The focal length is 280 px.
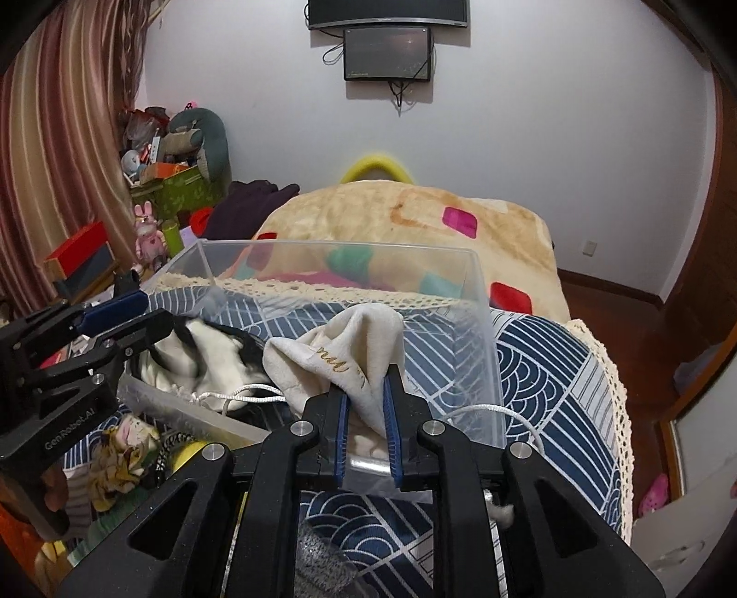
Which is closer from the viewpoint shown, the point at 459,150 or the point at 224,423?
the point at 224,423

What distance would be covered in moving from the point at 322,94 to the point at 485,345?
4.919 feet

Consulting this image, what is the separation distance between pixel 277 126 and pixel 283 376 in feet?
5.267

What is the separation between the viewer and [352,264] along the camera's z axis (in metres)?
0.233

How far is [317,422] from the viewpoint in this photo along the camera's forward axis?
0.082m

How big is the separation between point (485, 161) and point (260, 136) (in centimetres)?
122.1

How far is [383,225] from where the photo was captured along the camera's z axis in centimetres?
58.5

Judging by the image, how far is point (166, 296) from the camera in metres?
0.211

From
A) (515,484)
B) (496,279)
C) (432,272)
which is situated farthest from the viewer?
(496,279)

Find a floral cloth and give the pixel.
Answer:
[120,446]

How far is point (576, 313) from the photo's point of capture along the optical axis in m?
1.227

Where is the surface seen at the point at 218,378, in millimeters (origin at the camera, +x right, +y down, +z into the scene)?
(-83, 42, 148)

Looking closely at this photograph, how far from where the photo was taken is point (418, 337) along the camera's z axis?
0.764 feet

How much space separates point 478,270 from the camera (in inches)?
6.91

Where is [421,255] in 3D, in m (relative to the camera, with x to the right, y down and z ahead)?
(0.046, -0.039, 0.212)

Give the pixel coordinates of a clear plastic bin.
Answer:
(484, 322)

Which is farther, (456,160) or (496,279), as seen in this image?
(456,160)

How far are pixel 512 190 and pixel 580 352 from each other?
1.356 m

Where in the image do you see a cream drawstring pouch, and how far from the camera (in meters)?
(341,349), 0.108 meters

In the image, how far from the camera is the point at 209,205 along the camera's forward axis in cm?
146.1
